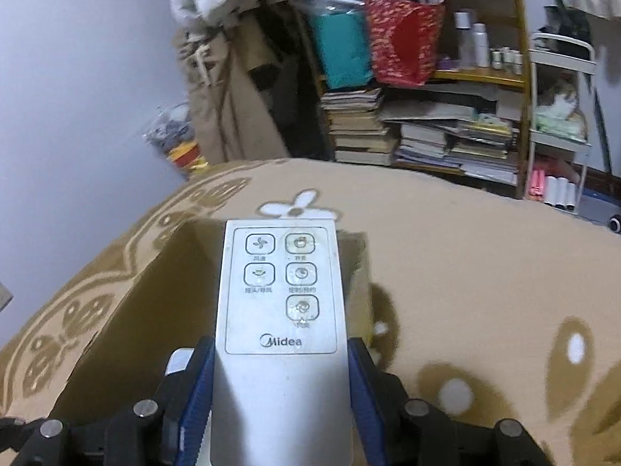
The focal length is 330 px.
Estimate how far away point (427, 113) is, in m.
0.870
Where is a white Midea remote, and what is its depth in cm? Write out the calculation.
Location: (281, 333)
Edges: (215, 347), (347, 341)
Size in the image = √((347 - 215)² + (347 - 341)²) = 132 px
Real size ≈ 4.6 cm
Distance = focal length × real size / size in the image = 330 × 4.6 / 132 = 11.5 cm
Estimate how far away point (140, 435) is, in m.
0.062
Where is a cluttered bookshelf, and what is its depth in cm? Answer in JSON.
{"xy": [431, 120], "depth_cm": 87.3}
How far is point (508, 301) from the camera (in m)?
0.236
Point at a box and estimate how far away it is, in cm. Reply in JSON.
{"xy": [133, 333], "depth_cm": 21.0}
